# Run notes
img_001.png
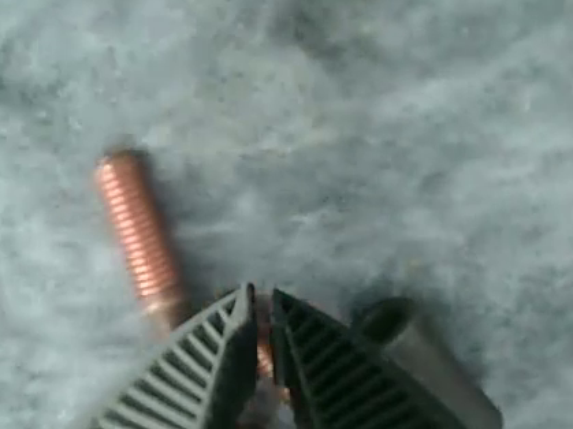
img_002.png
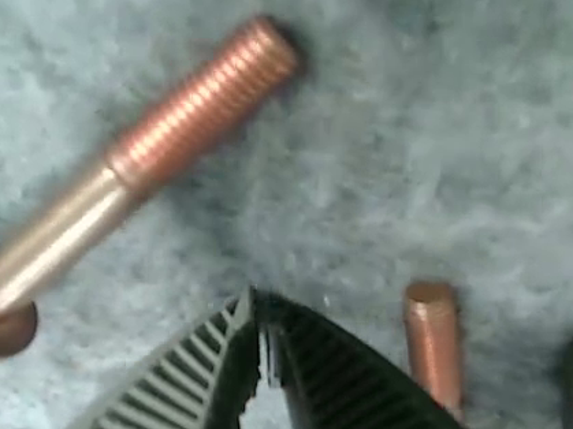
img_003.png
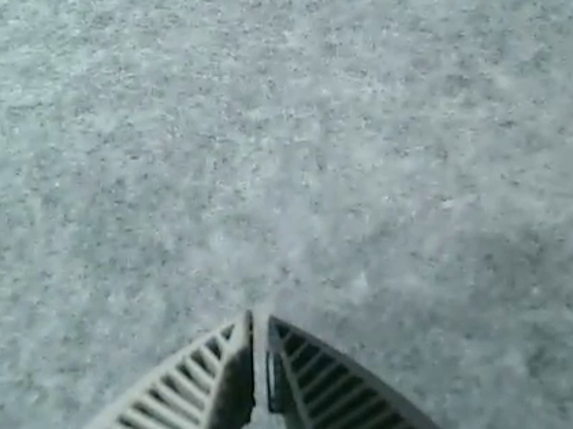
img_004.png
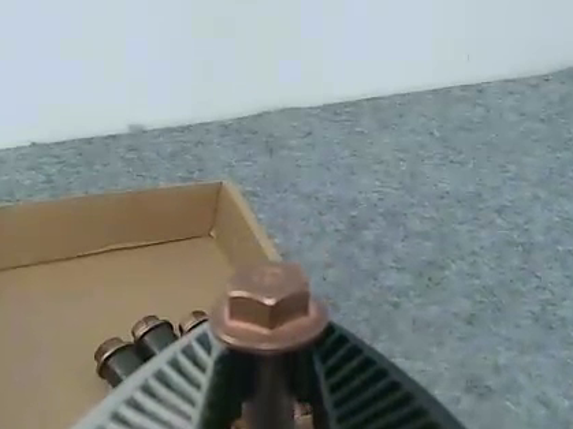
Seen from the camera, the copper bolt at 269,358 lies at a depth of 0.106 meters.
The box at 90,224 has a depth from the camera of 0.321 meters.
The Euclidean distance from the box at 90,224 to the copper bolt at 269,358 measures 0.237 meters.
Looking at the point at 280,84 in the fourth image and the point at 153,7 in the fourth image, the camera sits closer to the point at 153,7 in the fourth image.
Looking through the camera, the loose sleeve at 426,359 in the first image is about 0.117 meters away.
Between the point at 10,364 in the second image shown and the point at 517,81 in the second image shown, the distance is 0.114 meters.
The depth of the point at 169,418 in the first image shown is 0.092 meters.
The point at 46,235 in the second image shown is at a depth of 0.107 meters.
